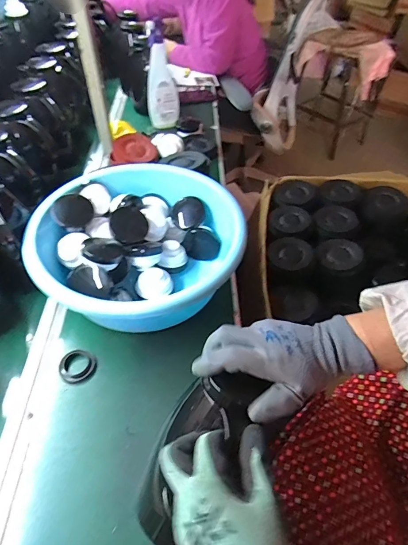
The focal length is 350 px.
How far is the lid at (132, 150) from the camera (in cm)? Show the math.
Opposite edges: (110, 154), (158, 151)
Real span ~ 12.9 cm
Span in the image = sqrt((158 - 110)**2 + (154 - 151)**2) = 48 px
Depth = focal length * real span / span in the image = 350 * 12.9 / 48 = 94.1 cm
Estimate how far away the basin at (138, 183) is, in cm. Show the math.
Opposite edges: (21, 246), (246, 245)
Real span ~ 43.8 cm
Span in the image = sqrt((246 - 21)**2 + (246 - 245)**2) = 225 px
Depth = focal length * real span / span in the image = 350 * 43.8 / 225 = 68.1 cm
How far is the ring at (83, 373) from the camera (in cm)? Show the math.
Opposite edges: (58, 367), (97, 367)
Real span ~ 6.5 cm
Span in the image = 97 - 58 = 39 px
Depth = focal length * real span / span in the image = 350 * 6.5 / 39 = 58.3 cm
